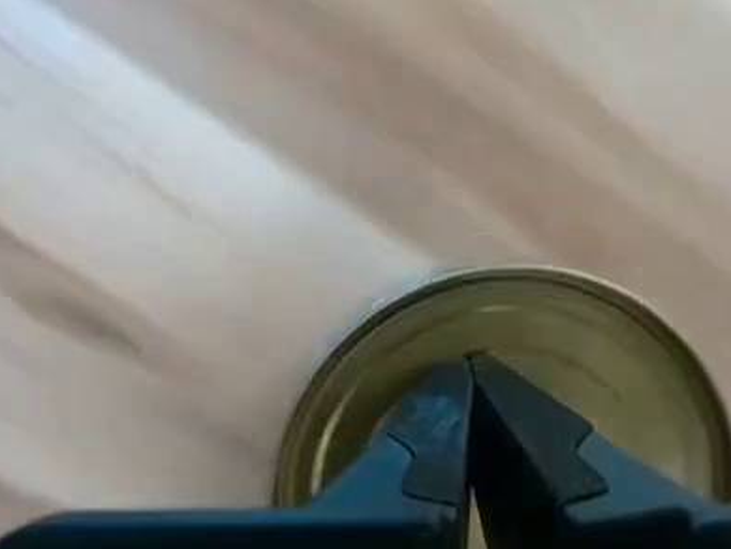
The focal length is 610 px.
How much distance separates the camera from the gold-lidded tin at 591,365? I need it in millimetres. 126
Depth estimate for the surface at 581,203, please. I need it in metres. 0.125
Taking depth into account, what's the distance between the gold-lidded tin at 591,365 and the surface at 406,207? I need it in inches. 2.0
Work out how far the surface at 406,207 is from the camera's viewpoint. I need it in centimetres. 12.3
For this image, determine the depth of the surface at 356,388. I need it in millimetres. 125
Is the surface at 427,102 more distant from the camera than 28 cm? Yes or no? No.
